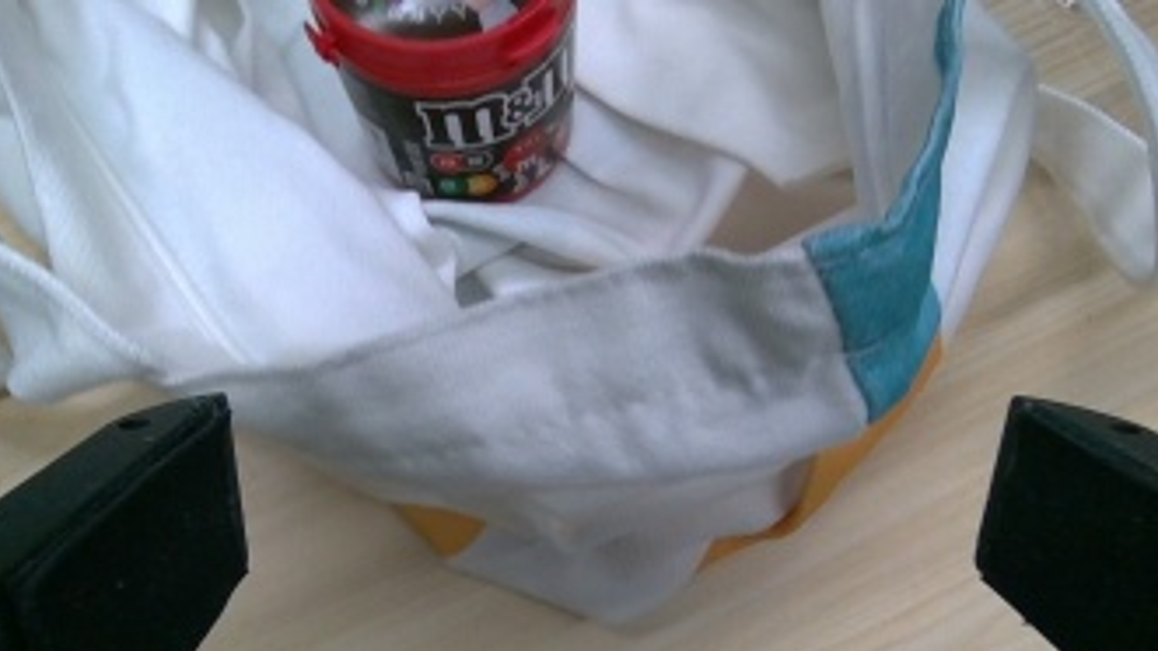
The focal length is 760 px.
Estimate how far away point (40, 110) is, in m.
0.16
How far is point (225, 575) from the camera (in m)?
0.09
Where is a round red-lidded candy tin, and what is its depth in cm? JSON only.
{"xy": [456, 64], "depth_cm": 16.8}
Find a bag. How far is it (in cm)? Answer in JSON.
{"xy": [603, 386], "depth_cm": 12.9}
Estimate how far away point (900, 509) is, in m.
0.22
